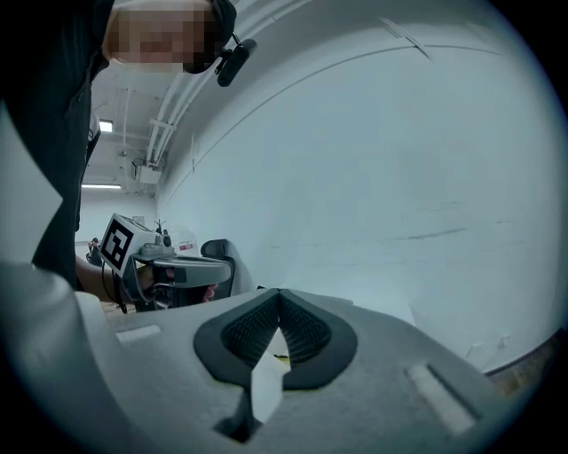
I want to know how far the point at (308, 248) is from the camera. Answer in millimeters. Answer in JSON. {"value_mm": 717}
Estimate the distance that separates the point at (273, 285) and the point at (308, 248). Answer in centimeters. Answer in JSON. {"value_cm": 37.6}
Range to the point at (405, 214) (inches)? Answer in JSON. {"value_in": 17.5}
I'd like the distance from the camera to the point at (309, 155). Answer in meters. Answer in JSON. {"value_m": 0.693}
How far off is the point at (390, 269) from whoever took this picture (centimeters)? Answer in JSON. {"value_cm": 47.9}
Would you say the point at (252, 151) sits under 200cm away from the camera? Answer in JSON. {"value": true}
